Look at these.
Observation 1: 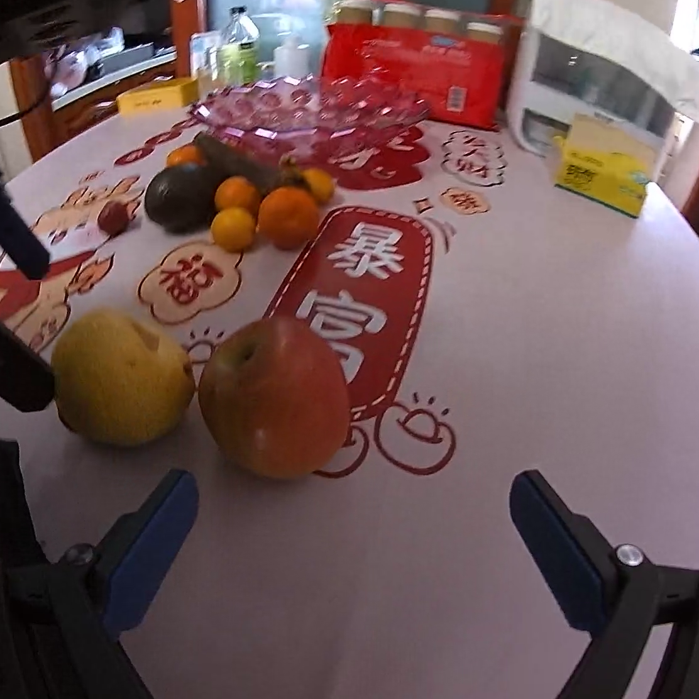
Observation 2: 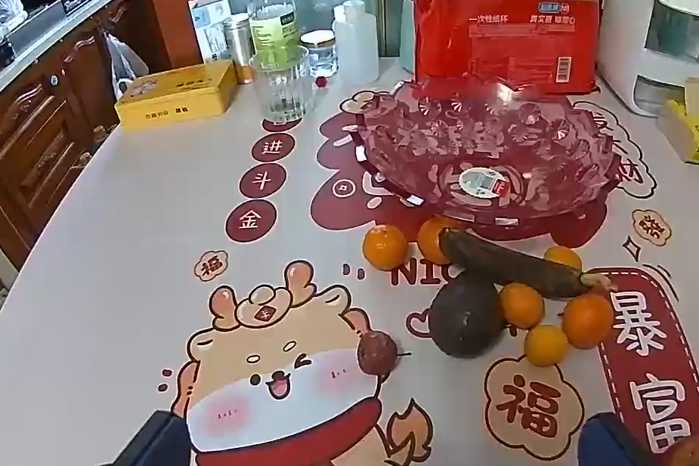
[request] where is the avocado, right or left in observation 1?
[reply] left
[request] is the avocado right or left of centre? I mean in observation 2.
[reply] right
